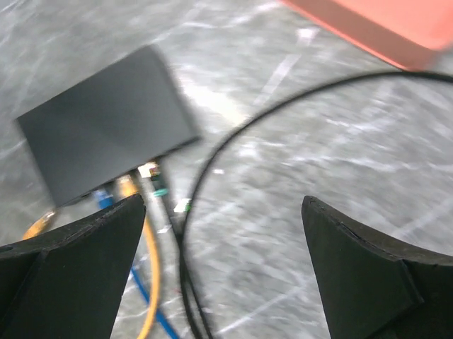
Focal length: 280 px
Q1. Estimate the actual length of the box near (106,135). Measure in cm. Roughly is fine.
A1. roughly 16 centimetres

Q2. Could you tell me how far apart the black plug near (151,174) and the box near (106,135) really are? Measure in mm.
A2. roughly 56 millimetres

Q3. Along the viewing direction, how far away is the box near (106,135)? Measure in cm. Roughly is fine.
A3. roughly 26 centimetres

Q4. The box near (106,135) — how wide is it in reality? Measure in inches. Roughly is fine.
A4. roughly 4 inches

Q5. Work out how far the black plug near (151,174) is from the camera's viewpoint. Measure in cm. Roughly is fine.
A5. roughly 27 centimetres

